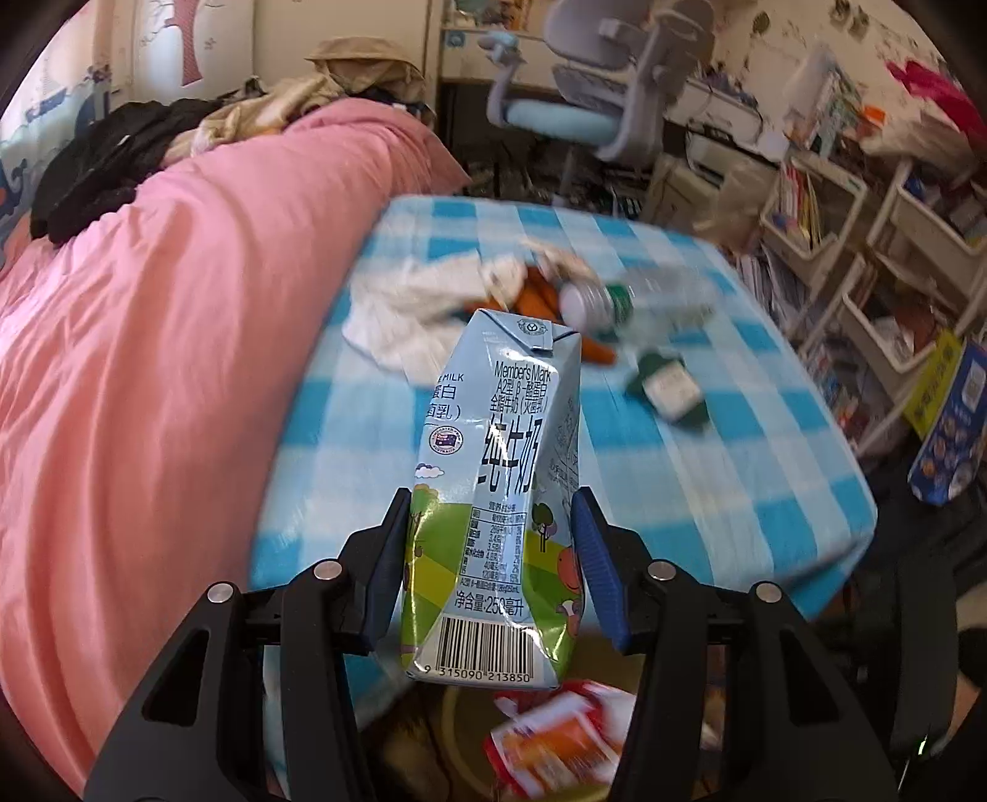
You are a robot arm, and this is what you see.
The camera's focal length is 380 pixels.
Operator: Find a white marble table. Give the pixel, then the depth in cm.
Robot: white marble table not visible
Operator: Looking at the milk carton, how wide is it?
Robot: about 4.7 cm
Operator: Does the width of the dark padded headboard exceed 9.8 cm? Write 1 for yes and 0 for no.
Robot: no dark padded headboard visible
